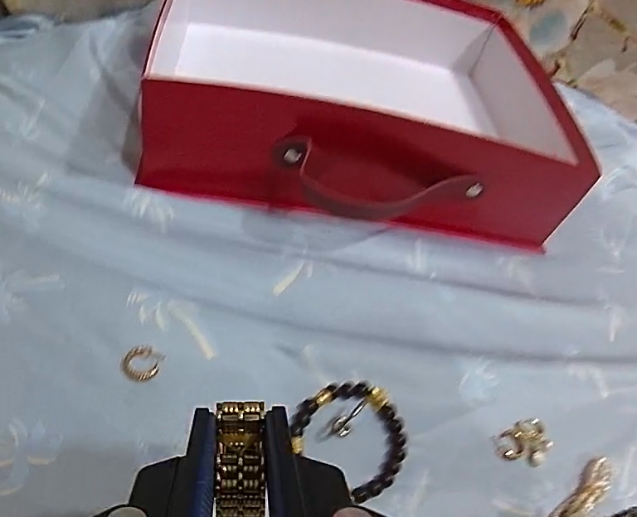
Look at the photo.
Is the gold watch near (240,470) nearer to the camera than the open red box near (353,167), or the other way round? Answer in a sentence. Weighing the open red box near (353,167) against the gold watch near (240,470) for camera distance, the nearer is the gold watch.
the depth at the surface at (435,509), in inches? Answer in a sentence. Measured from the camera, the surface at (435,509) is 8.7 in away.
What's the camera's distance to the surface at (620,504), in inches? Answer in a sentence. Relative to the camera, the surface at (620,504) sits at a depth of 9.7 in.
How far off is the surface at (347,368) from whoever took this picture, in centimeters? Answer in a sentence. The range from the camera to the surface at (347,368) is 26.4 cm.
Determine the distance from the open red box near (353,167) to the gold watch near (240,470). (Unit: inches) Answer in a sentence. The 3D distance between the open red box near (353,167) and the gold watch near (240,470) comes to 9.5 in.
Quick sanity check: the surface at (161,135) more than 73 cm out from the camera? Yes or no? No.
